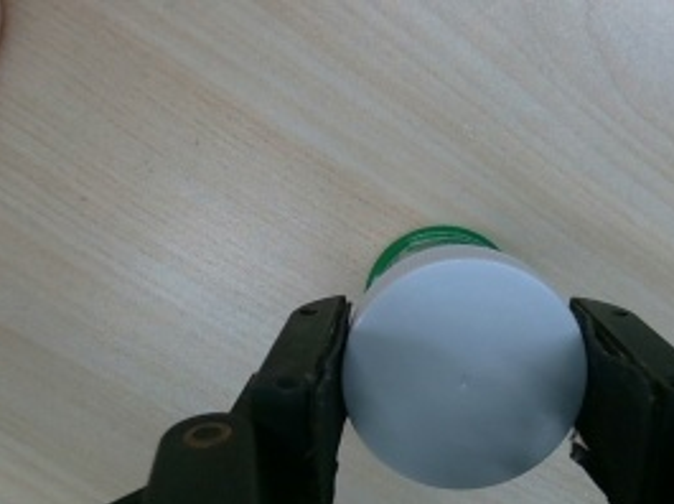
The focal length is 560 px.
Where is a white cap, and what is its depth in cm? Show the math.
Location: (464, 362)
Edges: (344, 367), (586, 367)
Size in the image = 586 - 344 = 242 px
True size ≈ 3.8 cm
Distance = focal length · true size / size in the image = 560 · 3.8 / 242 = 8.8 cm
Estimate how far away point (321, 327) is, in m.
0.09
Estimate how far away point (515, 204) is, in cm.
13.6
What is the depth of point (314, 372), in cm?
7.6
